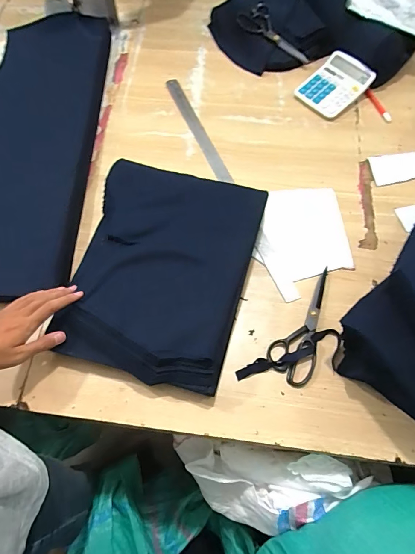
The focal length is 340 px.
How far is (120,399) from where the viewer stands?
0.530 metres

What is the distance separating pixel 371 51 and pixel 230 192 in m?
0.592

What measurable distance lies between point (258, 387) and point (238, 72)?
31.25 inches

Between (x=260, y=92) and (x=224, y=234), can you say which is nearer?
(x=224, y=234)

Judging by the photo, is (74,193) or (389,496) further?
(74,193)

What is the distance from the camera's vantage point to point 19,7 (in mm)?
1010

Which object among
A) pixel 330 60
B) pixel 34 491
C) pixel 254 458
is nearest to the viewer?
pixel 34 491

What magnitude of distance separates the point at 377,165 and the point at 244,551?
35.44 inches

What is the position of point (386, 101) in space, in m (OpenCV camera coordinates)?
(0.438, -0.425, 0.882)

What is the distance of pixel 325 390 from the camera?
54.4 centimetres

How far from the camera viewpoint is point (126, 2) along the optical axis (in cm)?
103.1

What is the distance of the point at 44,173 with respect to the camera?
87.0 centimetres

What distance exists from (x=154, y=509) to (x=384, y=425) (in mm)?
624

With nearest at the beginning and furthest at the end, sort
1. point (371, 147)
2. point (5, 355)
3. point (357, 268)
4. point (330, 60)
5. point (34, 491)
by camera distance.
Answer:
point (34, 491)
point (5, 355)
point (357, 268)
point (371, 147)
point (330, 60)

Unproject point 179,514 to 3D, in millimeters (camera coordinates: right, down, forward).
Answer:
(-73, 604, 803)

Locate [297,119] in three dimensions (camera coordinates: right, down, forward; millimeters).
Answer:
(213, -368, 843)

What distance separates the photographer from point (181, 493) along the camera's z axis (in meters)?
0.830

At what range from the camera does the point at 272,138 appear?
0.808 metres

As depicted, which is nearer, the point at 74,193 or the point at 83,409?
the point at 83,409

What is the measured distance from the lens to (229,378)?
55.1 cm

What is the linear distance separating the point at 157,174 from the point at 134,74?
38.8cm

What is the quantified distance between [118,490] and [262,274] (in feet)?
1.946

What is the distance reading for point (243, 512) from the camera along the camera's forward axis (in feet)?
2.022
